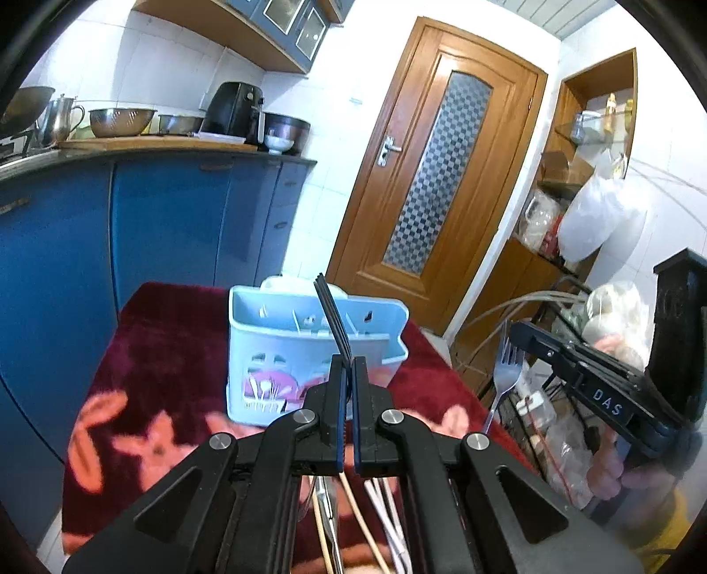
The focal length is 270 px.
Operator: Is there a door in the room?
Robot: Yes, a closed one
Operator: Verify: point (270,450) has smaller depth from the camera than point (544,211).
Robot: Yes
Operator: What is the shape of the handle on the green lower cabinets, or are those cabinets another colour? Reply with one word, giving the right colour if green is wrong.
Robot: Blue
Operator: the steel fork at (507,376) vs point (447,213), which is further away
Robot: Point (447,213)
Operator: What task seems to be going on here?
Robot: Sorting utensils into a holder
Operator: checking depth order, the light blue utensil box at (305,349) or the red blanket at (168,336) nearer the camera?
Robot: The light blue utensil box
